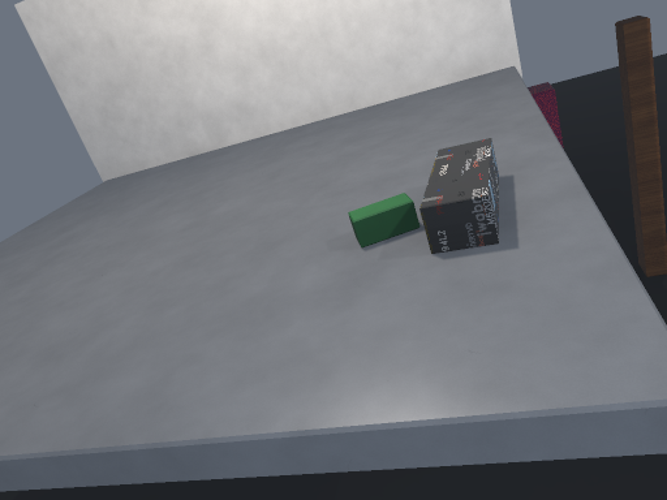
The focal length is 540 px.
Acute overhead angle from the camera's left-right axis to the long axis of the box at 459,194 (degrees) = 74
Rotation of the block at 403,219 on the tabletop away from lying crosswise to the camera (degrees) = 8
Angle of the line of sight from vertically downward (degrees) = 68
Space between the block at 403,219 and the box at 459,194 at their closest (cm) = 1.5
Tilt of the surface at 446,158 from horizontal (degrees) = 0
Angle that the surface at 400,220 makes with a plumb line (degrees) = 0
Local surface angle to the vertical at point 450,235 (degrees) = 0
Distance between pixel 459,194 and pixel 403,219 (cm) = 7.0
